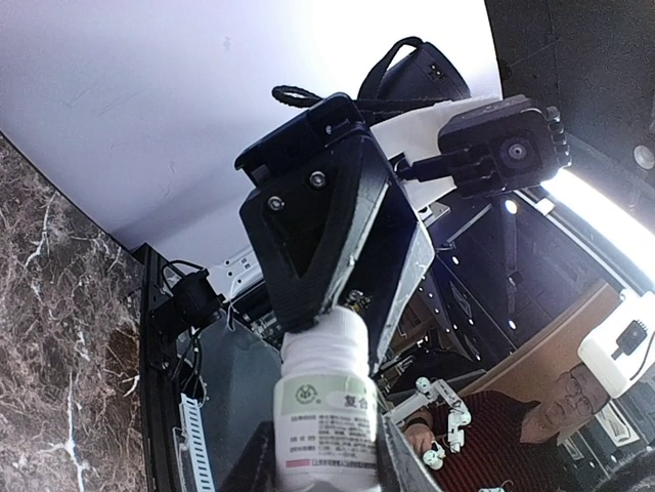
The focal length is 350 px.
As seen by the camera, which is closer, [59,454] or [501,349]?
[59,454]

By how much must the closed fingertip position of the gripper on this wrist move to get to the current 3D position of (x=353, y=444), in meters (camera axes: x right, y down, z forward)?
(0.006, -0.009, -0.020)

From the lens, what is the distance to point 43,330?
33.4cm

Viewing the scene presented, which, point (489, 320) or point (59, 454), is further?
point (489, 320)

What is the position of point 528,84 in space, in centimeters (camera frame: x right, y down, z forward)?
(194.7, -151.0, 261.6)

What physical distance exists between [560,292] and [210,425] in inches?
166.24

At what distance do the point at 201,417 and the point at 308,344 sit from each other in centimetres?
53.5

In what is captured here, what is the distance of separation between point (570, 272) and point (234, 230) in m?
3.881

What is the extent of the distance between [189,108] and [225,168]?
14.9 cm

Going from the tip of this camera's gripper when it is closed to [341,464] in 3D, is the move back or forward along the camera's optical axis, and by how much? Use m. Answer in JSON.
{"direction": "back", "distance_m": 0.024}

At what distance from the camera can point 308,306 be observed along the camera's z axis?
0.097 m

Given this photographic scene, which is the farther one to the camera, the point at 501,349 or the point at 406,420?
the point at 501,349

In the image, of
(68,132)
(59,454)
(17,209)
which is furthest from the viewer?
(68,132)

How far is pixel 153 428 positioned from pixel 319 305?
17.89 inches

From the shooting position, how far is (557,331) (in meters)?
2.104

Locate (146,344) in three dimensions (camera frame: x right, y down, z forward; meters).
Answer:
(-0.281, 0.159, 0.513)

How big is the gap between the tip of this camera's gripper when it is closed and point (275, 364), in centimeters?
93.3

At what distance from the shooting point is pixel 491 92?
0.767m

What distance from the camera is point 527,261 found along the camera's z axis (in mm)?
3908

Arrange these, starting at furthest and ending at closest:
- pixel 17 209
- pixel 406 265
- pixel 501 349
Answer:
pixel 501 349 → pixel 17 209 → pixel 406 265

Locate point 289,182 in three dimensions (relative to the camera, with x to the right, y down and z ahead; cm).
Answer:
(-1.3, -2.8, 14.9)

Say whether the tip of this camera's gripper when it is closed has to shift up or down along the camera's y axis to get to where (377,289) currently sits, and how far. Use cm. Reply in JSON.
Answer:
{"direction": "up", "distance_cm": 3.7}

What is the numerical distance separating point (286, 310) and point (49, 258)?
1.612ft

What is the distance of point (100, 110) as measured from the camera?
1.687 feet

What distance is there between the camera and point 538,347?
6.925 feet

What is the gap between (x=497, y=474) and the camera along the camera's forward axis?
746 mm

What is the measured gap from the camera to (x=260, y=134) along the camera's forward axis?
26.27 inches
